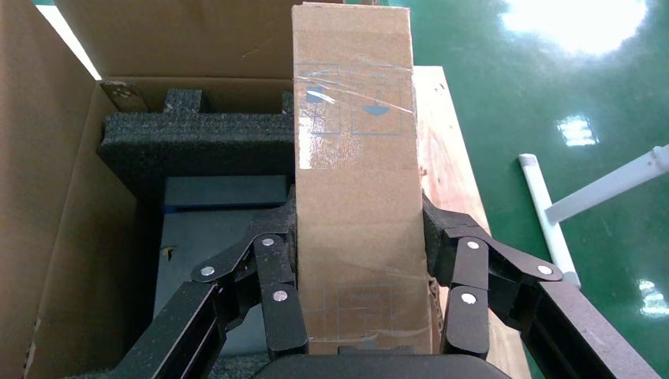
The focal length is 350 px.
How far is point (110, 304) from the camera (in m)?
0.389
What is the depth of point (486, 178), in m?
1.224
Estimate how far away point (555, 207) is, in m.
1.125
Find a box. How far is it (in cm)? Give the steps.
Pixel: (360, 238)
Edge pixels: (295, 183), (418, 175)
Apparent span = √((418 − 295)² + (183 − 175)²) = 123 px
Physical span ≈ 5.1 cm
Distance from the camera = focal length × physical span / apparent span = 350 × 5.1 / 123 = 14.5 cm
